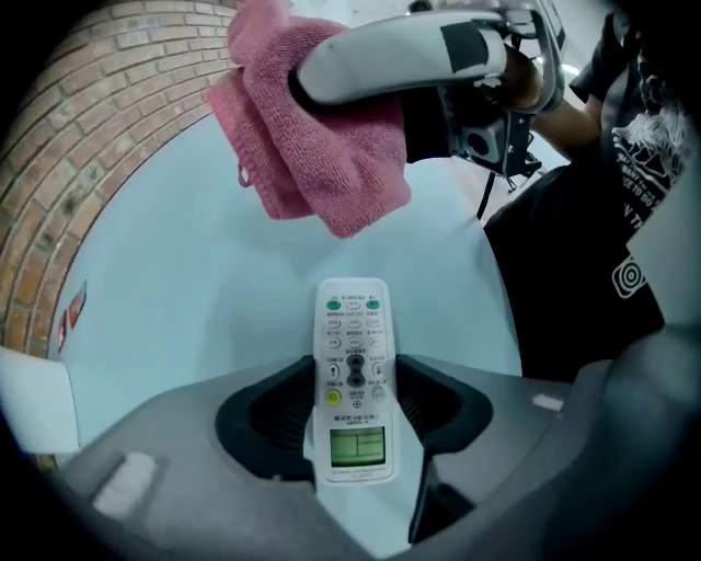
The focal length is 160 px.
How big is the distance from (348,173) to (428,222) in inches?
5.54

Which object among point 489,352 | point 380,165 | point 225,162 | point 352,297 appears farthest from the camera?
point 225,162

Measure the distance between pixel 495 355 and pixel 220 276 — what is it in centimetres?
25.7

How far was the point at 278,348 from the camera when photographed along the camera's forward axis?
100 millimetres

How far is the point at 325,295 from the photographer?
0.10 meters

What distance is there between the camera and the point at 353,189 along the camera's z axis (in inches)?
2.57

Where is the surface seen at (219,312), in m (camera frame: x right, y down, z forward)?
(-0.102, 0.028, 0.103)

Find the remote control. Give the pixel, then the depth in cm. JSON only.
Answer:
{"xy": [353, 330], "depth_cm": 9.3}

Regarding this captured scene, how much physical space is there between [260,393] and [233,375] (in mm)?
80

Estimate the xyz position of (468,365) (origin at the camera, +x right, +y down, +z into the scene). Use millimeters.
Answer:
(96, 76, 113)

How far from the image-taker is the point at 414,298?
5.18 inches

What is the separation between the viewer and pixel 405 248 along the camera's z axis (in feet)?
0.50

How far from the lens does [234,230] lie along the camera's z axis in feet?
0.45

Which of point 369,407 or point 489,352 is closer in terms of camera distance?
point 369,407

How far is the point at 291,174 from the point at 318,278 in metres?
0.08

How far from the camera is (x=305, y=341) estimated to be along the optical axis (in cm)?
10.6

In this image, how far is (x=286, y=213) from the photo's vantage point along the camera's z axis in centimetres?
7.1

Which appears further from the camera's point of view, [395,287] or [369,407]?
[395,287]
